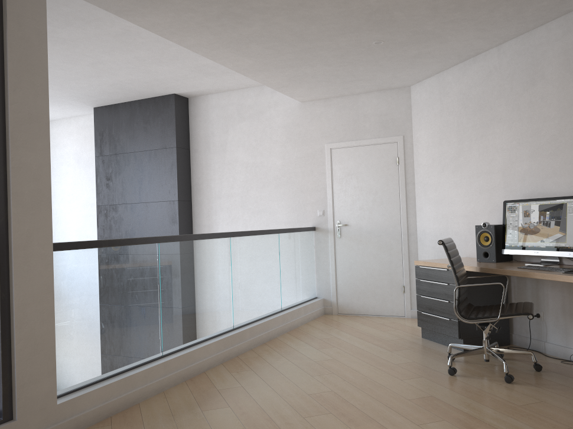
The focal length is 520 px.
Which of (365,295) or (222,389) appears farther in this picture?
(365,295)

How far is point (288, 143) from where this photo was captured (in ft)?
22.3

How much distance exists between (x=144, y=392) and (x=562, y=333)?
3.24 metres

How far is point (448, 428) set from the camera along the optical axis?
2.90 m

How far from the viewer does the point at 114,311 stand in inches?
137

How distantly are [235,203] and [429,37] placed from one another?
11.6 feet

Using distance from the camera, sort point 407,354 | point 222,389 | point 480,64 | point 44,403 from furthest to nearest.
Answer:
point 480,64 > point 407,354 > point 222,389 > point 44,403

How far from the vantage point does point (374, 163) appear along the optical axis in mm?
6293

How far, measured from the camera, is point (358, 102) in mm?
6375

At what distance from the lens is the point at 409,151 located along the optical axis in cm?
611

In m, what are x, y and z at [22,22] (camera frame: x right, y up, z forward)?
(-1.43, 1.04, 2.81)

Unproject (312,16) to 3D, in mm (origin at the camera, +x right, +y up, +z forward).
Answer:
(197, 1483, 3912)

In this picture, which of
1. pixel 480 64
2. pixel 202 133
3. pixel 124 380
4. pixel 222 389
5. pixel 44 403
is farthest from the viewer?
pixel 202 133

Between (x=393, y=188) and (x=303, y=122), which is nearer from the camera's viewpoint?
(x=393, y=188)

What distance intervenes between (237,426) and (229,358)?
1518mm

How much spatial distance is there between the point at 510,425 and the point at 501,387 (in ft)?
2.16

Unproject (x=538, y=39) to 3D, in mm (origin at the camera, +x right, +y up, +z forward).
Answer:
(2082, 1450, 4327)

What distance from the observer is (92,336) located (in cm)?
329

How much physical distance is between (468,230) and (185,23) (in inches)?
130

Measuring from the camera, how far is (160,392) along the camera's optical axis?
370 cm

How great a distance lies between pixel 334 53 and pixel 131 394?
3319 mm

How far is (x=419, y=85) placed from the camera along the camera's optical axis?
19.5 feet

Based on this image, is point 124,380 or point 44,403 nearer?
point 44,403
